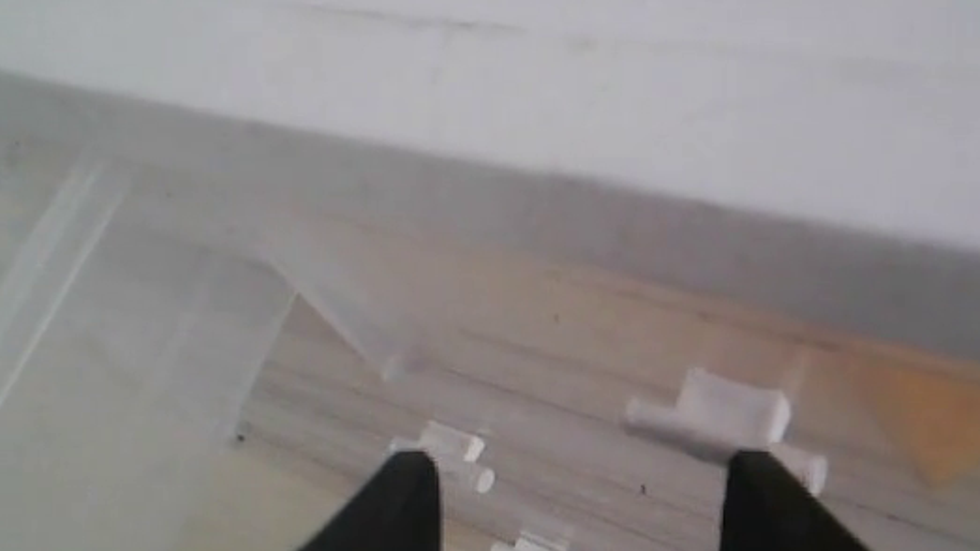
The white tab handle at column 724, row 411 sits 25 millimeters from the gripper's fingertips.
